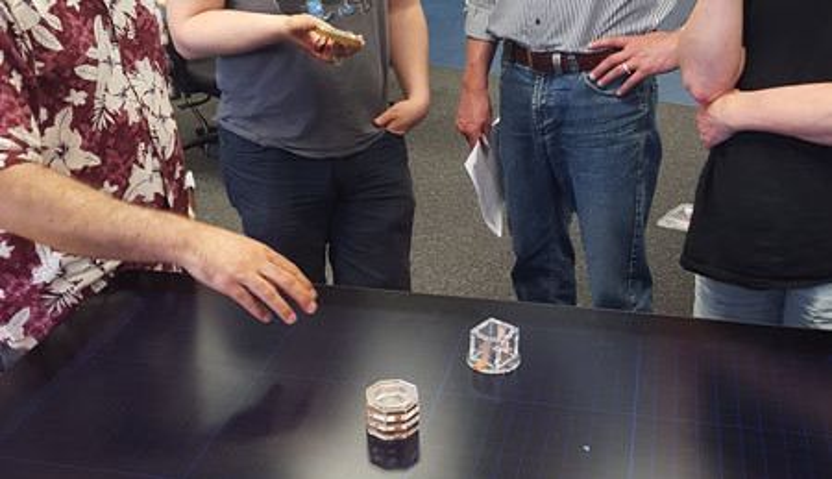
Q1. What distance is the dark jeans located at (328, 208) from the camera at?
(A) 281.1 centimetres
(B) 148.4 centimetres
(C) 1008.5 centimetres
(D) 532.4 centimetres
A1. (A)

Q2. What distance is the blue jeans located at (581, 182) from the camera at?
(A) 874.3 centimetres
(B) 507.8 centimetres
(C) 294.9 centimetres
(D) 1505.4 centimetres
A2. (C)

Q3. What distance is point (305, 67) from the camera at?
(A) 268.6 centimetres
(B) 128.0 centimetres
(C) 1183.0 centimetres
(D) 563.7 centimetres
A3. (A)

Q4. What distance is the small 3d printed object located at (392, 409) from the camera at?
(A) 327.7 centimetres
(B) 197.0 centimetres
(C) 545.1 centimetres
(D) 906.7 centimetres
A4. (B)

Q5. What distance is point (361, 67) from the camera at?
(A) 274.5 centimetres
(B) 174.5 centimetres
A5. (A)

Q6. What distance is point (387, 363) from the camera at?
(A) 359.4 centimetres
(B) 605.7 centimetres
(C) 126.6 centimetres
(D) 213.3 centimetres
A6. (D)

